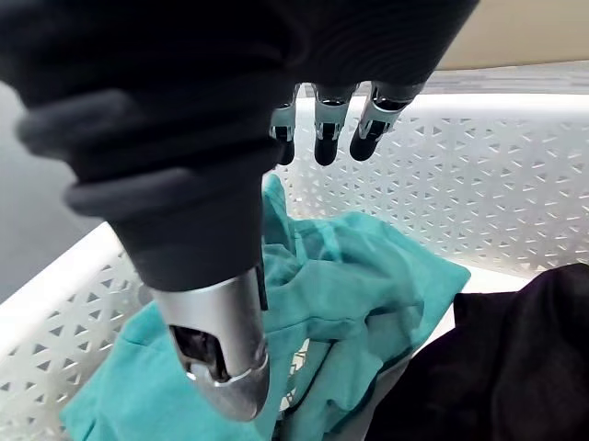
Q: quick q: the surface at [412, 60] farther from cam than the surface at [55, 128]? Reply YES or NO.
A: YES
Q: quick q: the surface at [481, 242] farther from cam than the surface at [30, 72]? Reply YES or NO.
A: YES
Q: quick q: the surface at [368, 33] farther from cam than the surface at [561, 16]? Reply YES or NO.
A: NO
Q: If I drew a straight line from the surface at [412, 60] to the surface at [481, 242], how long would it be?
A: 0.193 meters
